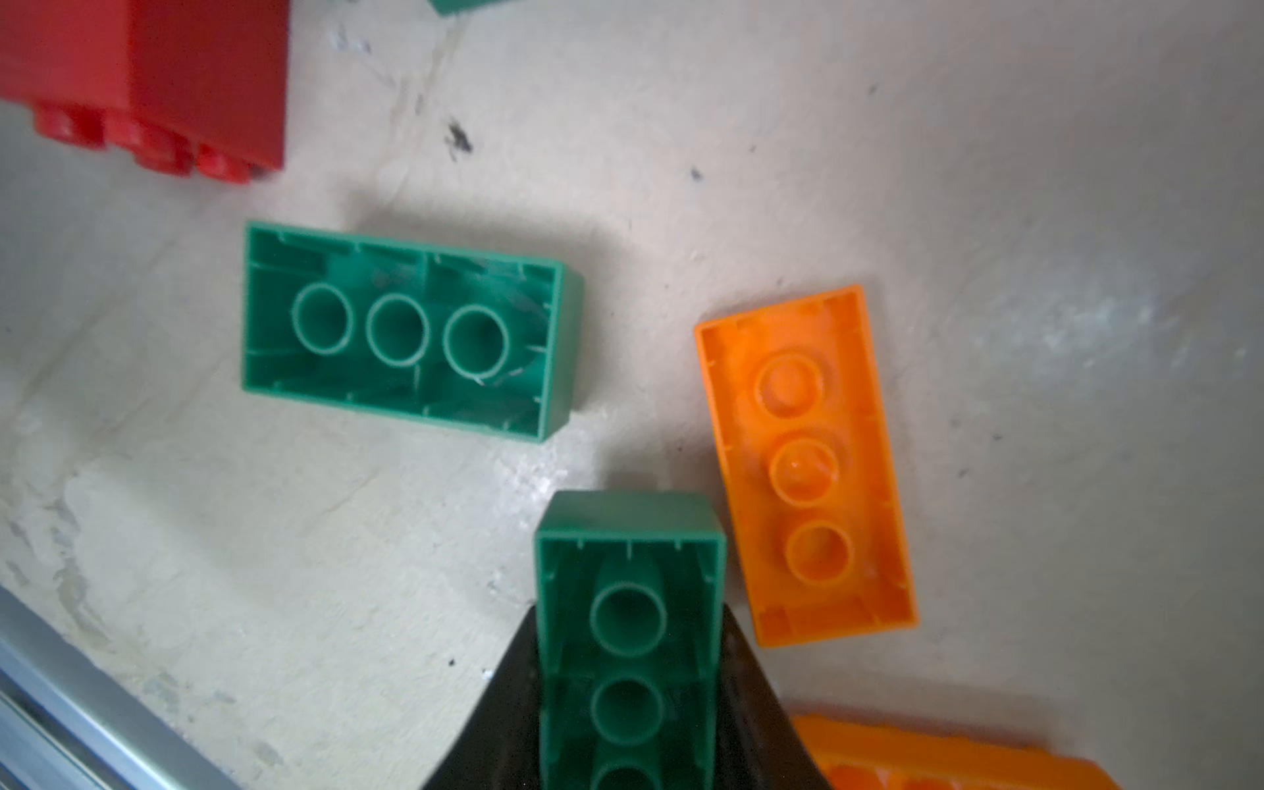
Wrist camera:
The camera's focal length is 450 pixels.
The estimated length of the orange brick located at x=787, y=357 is 65 mm.
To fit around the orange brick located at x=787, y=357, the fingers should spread 32 mm.
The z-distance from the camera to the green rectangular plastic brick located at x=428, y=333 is 85 mm.
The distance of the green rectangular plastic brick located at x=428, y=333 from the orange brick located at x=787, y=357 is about 71 mm.
